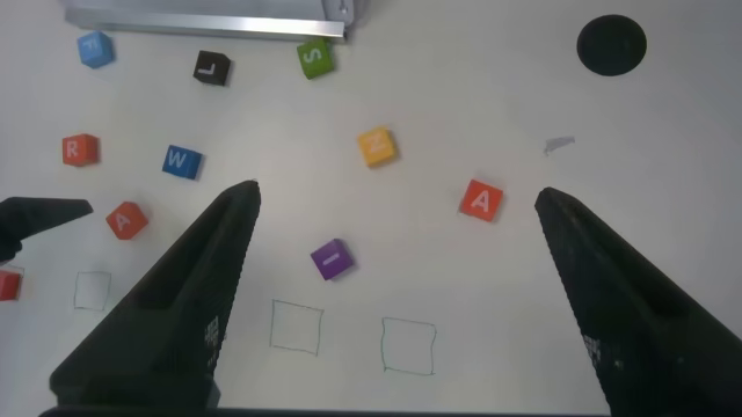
Input: Not the length, the width: how wide is the black block?
[1] 3.4 cm
[2] 2.2 cm
Output: 1
